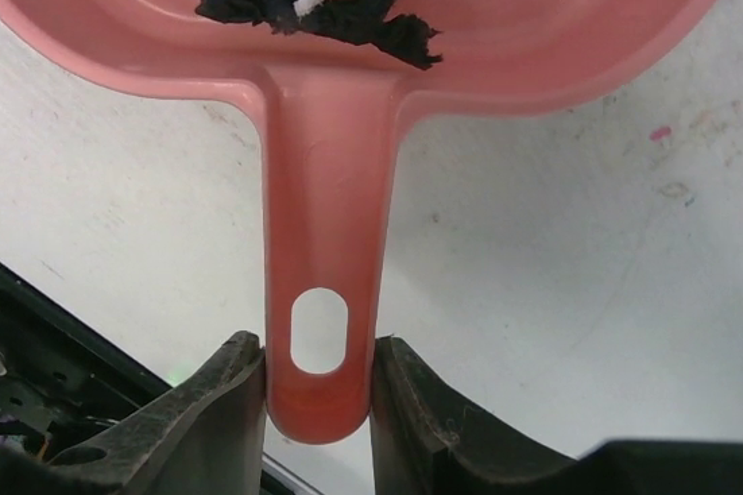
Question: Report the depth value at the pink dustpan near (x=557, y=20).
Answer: 13 cm

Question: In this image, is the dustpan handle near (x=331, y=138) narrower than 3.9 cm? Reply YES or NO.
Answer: YES

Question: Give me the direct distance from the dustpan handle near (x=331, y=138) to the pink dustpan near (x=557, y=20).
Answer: 6 cm

